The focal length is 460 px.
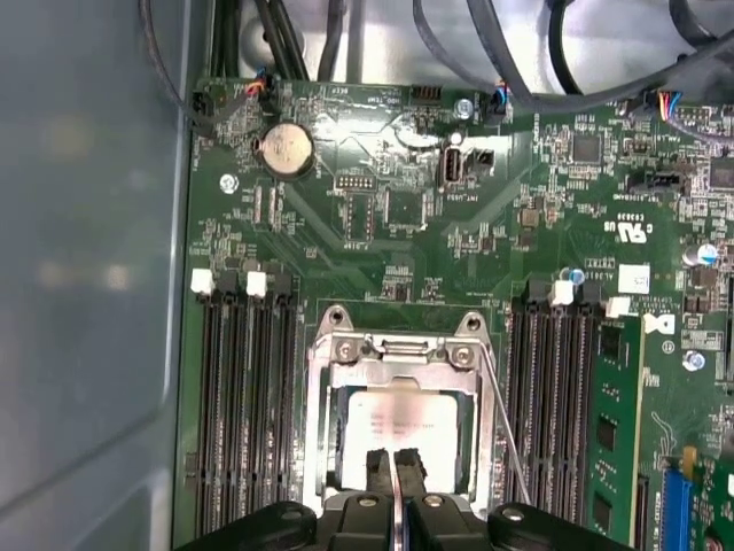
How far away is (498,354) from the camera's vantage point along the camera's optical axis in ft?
0.605

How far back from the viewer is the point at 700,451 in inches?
7.30

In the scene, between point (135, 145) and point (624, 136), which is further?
point (624, 136)

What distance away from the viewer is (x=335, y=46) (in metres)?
0.200

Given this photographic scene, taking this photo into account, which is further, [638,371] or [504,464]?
[504,464]

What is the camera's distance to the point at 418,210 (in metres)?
0.186

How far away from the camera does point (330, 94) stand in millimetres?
186

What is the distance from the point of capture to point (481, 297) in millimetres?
186

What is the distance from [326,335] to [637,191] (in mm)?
141

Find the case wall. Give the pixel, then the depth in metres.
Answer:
(79,287), 0.121 metres

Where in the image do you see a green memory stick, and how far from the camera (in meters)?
(614,424), 0.165 meters

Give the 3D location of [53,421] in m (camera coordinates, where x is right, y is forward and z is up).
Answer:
(-0.078, 0.112, -0.035)

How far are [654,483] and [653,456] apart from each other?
1.1 centimetres

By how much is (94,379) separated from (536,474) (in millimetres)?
164

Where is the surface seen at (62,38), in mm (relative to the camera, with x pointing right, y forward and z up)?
(-73, 109, 59)

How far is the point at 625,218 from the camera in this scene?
18.7 centimetres

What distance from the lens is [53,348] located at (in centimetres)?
11.1

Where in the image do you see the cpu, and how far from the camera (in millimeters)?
(404, 421), 176 millimeters

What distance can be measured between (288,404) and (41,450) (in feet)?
0.290

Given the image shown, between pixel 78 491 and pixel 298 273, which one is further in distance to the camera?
pixel 298 273
